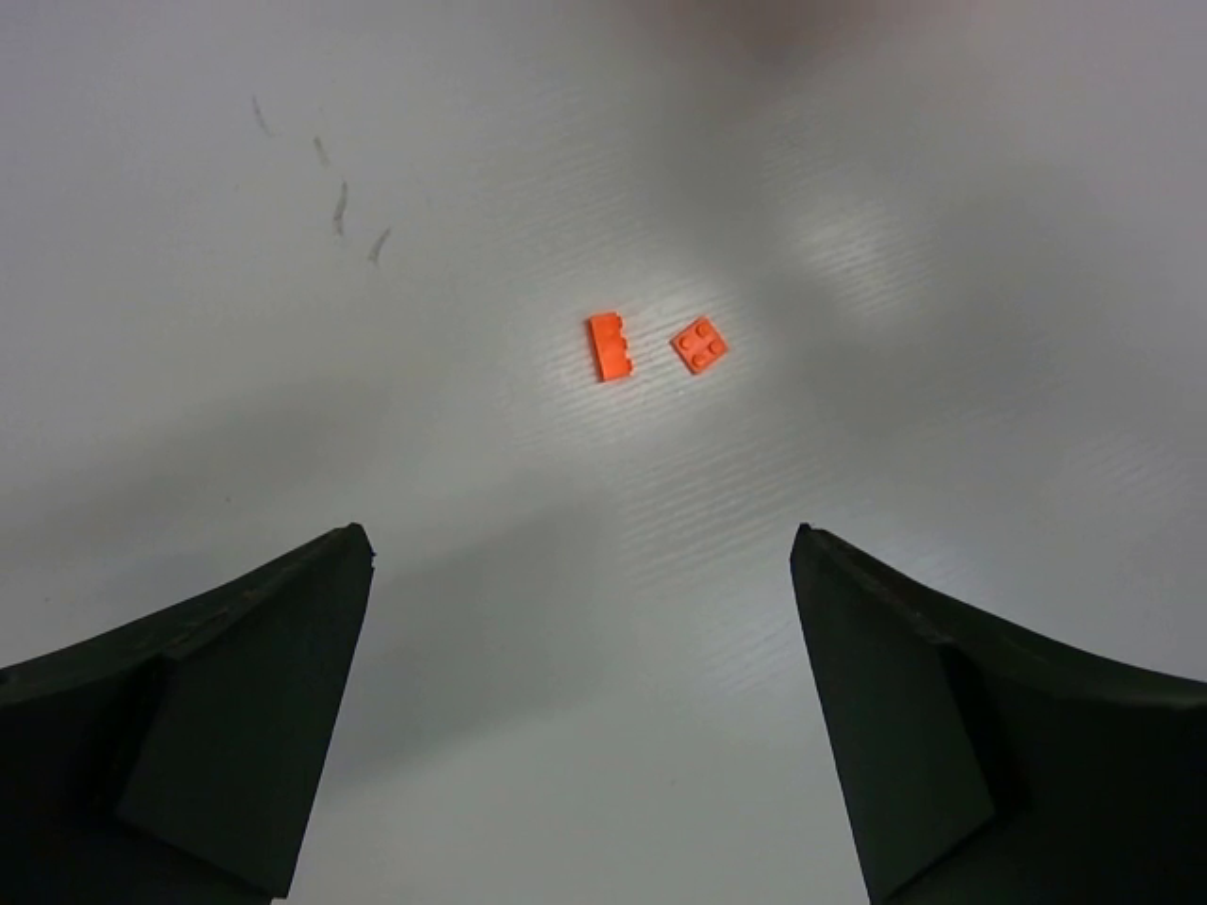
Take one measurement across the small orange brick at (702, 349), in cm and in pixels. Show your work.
True size ≈ 1.7 cm
Opposite edges: (686, 328), (714, 363)
Apparent size = √((714 - 686)² + (363 - 328)²) = 45 px
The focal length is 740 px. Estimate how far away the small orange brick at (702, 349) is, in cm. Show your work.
Depth = focal length × true size / apparent size = 740 × 1.7 / 45 = 28.0 cm
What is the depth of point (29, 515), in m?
0.242
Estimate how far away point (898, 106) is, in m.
0.286
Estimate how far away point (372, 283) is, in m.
0.257
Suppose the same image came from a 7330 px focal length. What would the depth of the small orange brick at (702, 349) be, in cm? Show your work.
Depth = focal length × true size / apparent size = 7330 × 1.7 / 45 = 276.9 cm
